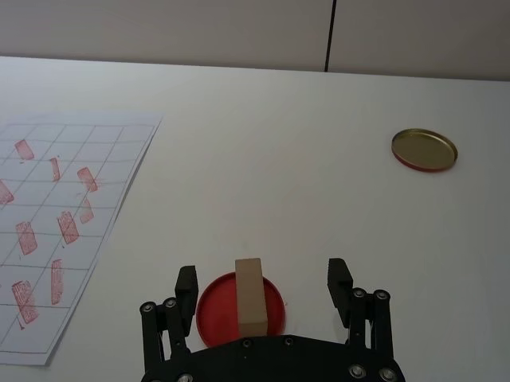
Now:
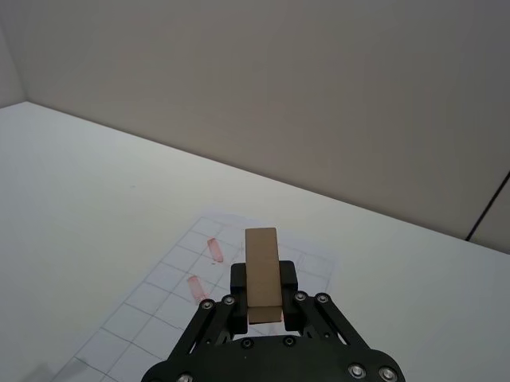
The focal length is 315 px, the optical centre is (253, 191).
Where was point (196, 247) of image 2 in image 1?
[2, 153]
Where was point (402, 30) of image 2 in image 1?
out of view
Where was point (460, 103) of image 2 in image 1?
out of view
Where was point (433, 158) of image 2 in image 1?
out of view
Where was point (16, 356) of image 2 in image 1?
out of view
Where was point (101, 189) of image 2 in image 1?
out of view
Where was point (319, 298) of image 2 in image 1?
on the gripper
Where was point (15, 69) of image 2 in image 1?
out of view
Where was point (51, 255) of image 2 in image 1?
out of view
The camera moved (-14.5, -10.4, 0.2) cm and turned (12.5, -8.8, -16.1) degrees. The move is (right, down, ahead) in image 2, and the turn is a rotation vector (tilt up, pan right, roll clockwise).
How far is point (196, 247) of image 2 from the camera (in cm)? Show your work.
Same point in image 1: (2, 153)
Lens distortion: small
Corrected for the turn = (2, 153) rotated by (-12.5, 8.8, 16.1) degrees = (85, 168)
Parallax in x = 85 - 196 = -111 px
Pixels from centre = 85 - 253 = -168 px
Depth = (focal length * move right - pixels from centre * move ahead) / parallax = (315 * (-14.5) - (-168) * 0.2) / (-111) = (-4567.5 - (-33.6)) / (-111) = -4533.9 / (-111) = 40.8 cm
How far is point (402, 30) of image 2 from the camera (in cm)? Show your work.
Same point in image 1: out of view, so can't triangulate
Depth ~ 35.5 cm
